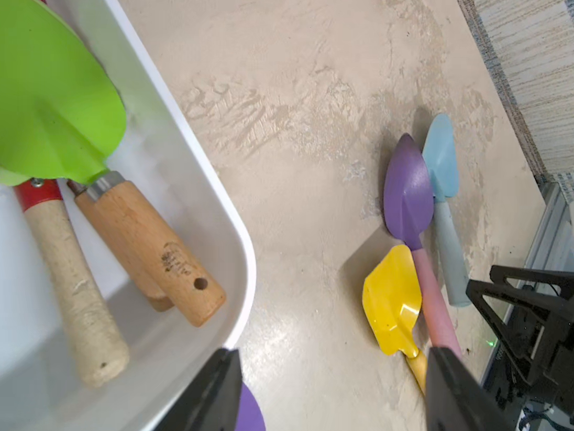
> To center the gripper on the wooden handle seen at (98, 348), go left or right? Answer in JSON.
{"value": "left"}
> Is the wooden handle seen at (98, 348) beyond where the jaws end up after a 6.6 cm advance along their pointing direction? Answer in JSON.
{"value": false}
